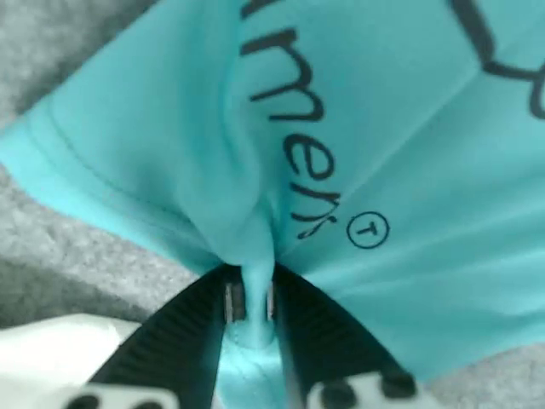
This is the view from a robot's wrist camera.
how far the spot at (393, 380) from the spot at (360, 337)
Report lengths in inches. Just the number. 0.6
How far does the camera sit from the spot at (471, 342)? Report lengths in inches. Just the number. 5.2
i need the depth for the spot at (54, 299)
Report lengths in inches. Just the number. 4.5
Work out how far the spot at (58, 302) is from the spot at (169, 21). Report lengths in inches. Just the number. 3.6
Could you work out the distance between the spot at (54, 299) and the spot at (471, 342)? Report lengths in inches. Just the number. 5.4
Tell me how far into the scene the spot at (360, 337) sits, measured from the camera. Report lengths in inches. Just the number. 3.5
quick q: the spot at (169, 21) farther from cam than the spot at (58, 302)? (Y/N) N
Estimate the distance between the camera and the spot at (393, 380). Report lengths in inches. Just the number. 3.0
